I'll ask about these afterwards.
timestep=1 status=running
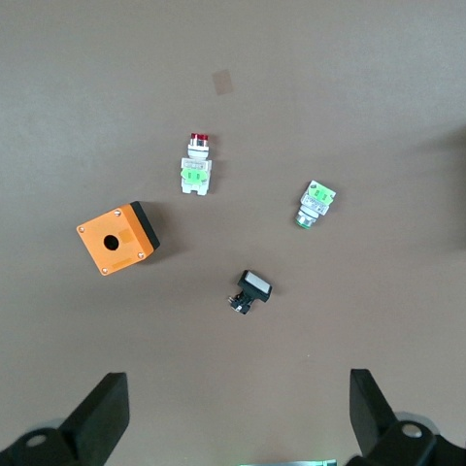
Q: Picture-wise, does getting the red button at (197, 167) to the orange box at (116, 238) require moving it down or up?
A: down
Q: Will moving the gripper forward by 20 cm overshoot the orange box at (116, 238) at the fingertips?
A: no
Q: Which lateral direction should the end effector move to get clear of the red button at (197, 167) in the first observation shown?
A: right
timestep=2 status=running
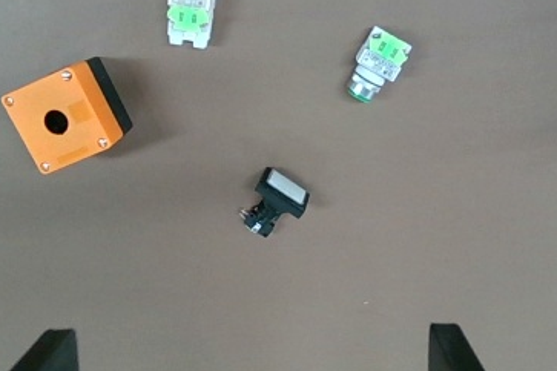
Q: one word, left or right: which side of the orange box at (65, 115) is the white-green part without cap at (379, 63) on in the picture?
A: right
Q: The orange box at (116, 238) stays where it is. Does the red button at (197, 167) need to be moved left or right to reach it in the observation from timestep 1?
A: left
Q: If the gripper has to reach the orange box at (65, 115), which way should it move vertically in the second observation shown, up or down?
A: up
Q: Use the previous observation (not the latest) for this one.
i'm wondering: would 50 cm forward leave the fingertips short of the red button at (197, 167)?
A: no
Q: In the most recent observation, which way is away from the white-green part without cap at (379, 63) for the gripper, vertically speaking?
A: down
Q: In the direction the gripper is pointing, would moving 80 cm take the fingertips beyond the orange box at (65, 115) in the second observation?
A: yes
